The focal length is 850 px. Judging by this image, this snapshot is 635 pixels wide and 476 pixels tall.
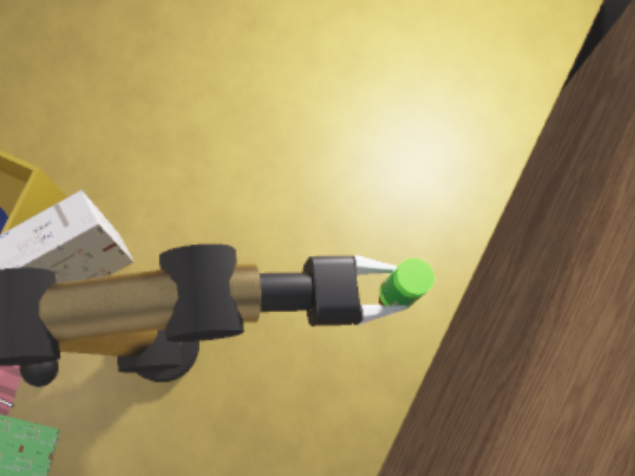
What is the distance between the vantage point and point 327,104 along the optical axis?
5.114 feet

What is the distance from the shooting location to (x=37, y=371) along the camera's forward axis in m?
1.369

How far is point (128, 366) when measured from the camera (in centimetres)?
123.9

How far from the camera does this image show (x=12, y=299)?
972 millimetres

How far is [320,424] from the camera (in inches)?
56.27

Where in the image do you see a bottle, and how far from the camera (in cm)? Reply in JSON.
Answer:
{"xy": [406, 284], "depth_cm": 108.6}

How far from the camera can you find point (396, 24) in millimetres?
1597

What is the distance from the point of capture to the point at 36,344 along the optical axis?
0.972 metres
